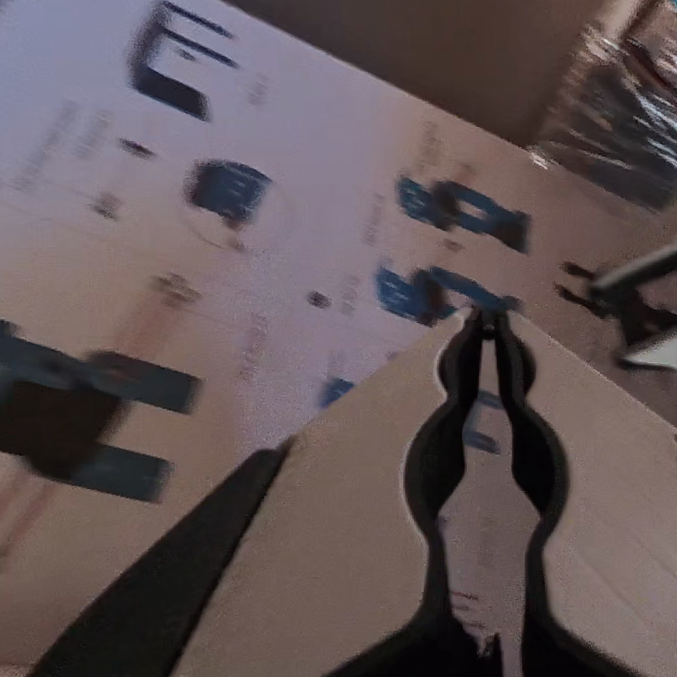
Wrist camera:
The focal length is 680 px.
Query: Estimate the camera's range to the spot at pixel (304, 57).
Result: 25.9 cm
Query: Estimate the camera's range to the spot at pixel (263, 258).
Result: 21.9 cm
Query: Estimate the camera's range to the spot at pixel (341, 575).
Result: 7.6 cm
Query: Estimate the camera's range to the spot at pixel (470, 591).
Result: 18.7 cm
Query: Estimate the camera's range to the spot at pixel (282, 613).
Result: 7.3 cm
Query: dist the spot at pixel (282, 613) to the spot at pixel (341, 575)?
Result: 0.7 cm
